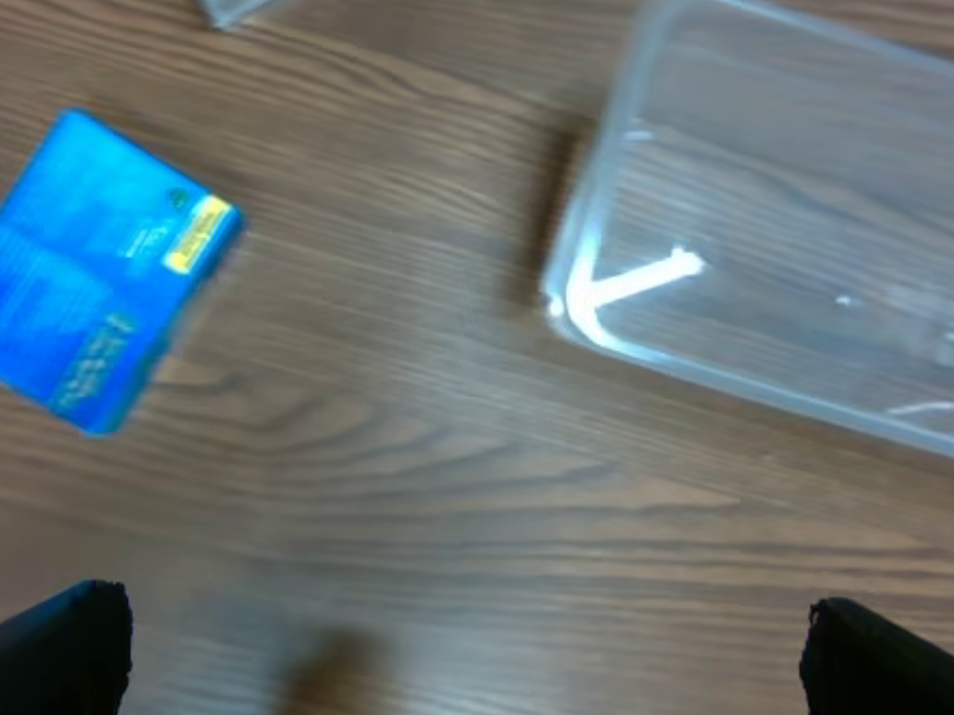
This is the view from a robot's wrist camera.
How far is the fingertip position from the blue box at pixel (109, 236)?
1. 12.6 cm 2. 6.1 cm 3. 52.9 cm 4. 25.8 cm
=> 4
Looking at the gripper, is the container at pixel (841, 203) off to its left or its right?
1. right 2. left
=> 1
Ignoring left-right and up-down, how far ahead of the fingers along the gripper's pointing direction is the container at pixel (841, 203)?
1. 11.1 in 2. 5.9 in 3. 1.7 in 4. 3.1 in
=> 1
